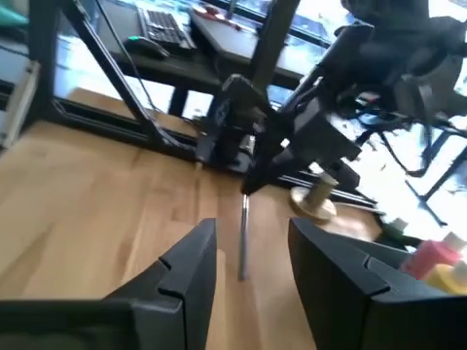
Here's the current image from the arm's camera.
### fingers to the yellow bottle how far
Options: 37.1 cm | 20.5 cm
37.1 cm

